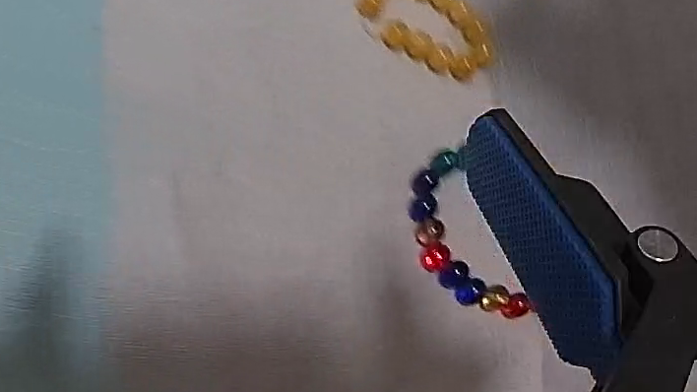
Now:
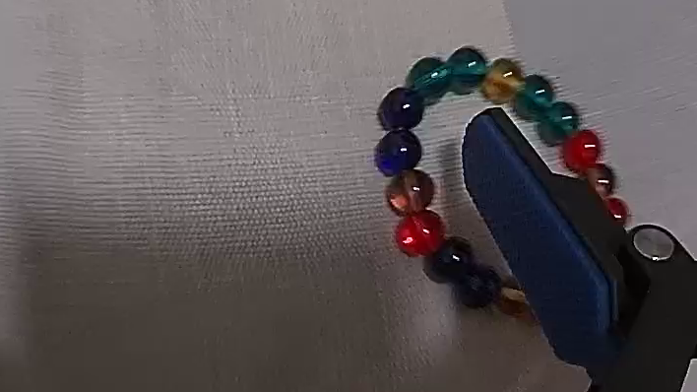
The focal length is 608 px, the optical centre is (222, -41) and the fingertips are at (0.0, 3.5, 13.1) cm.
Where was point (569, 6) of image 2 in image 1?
[540, 111]
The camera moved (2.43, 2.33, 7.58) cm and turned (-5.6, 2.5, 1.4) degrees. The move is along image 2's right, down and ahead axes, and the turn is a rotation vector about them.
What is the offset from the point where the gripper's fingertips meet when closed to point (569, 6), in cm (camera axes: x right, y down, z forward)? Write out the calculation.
Same point in image 1: (540, 111)
Lens distortion: too large to triangulate
Depth by eye ≈ 14.0 cm
Right of the camera ≈ 9.1 cm
Down from the camera ≈ 1.2 cm
Offset = (right, down, depth) − fingertips = (9.1, 1.2, 14.0) − (0.0, 3.5, 13.1) = (9.1, -2.3, 0.9) cm
Between the fingers? no
